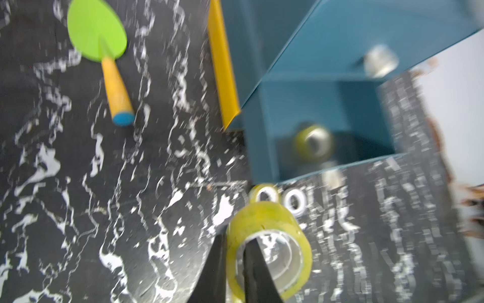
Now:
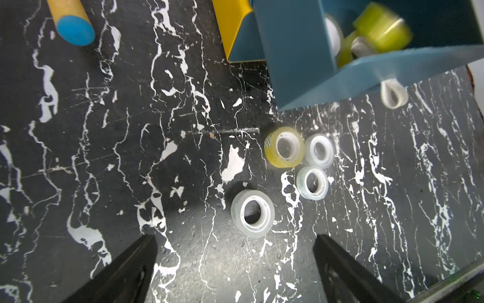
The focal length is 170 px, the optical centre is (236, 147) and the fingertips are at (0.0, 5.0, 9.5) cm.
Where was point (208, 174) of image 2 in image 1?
[203, 218]
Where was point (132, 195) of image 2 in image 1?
[146, 232]
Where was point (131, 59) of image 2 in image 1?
[155, 130]
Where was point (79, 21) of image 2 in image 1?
[126, 114]
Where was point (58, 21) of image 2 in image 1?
[114, 115]
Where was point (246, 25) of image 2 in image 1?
[237, 119]
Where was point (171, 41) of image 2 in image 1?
[184, 116]
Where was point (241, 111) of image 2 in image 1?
[232, 168]
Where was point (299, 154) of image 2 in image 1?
[276, 204]
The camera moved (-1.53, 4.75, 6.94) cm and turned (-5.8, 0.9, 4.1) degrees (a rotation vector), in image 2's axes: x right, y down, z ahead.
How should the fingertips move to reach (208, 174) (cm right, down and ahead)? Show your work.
In image 1: (203, 218)
Lens distortion: small, but non-square pixels can throw off triangulation
Depth ≈ 19.1 cm
Right of the camera ≈ -3.2 cm
Down from the camera ≈ 2.8 cm
From the fingertips = (right, down, depth) - fingertips = (-3.2, 2.8, 19.1) - (0.0, 5.0, 9.5) = (-3.2, -2.2, 9.6) cm
Would closing now pinch that exact spot? no
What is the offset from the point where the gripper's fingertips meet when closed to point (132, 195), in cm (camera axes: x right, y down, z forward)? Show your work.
In image 1: (146, 232)
Lens distortion: small, but non-square pixels can throw off triangulation
Depth ≈ 16.6 cm
Right of the camera ≈ -10.2 cm
Down from the camera ≈ 4.4 cm
From the fingertips = (right, down, depth) - fingertips = (-10.2, 4.4, 16.6) - (0.0, 5.0, 9.5) = (-10.2, -0.6, 7.1) cm
Would closing now pinch that exact spot? no
